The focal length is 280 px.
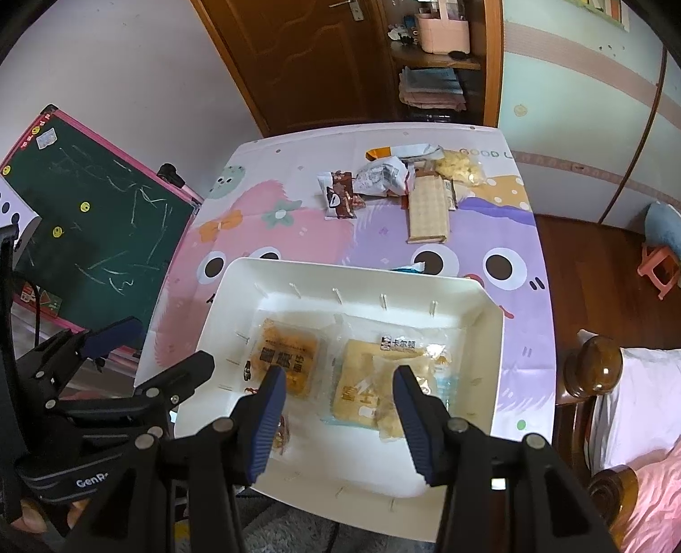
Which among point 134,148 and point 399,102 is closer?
point 134,148

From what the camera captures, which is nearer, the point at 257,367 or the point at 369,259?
the point at 257,367

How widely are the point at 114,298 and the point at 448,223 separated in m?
0.761

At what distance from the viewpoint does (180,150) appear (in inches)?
40.24

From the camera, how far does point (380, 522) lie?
0.167 m

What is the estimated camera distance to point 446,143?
1.557 ft

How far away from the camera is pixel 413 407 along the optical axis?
9.0 centimetres

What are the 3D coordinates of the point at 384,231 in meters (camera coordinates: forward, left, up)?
(0.398, -0.064, 0.066)

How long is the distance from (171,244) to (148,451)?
2.582 ft

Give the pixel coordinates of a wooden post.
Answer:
(602, 364)

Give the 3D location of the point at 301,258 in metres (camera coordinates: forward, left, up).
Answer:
(0.410, 0.058, 0.027)

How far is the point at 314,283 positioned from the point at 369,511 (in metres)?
0.262

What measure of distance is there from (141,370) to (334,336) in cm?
37.8

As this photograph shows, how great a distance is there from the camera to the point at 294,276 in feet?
1.081

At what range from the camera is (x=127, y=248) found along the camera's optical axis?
57.8cm

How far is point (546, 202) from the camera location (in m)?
0.994

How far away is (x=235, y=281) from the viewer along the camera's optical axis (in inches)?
13.06

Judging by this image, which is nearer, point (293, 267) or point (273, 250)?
point (293, 267)
